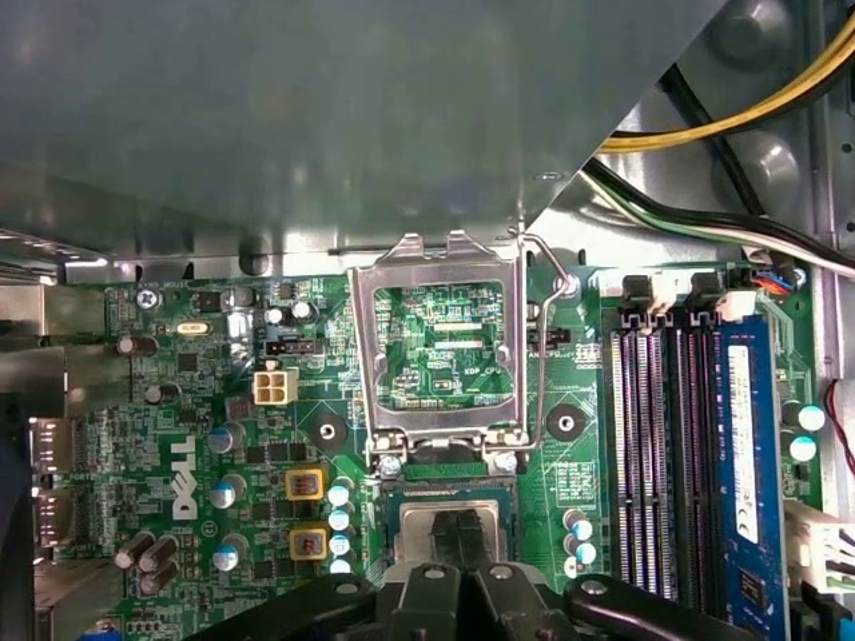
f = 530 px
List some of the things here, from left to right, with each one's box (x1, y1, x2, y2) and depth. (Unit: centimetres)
- green motherboard: [55, 267, 815, 641]; 16.5 cm
- white power connector: [252, 369, 298, 406]; 15.7 cm
- metal CPU socket frame: [349, 231, 526, 449]; 14.4 cm
- black RAM slot: [668, 329, 724, 616]; 16.2 cm
- blue RAM module: [715, 316, 790, 641]; 14.4 cm
- white power connector: [784, 501, 855, 594]; 14.4 cm

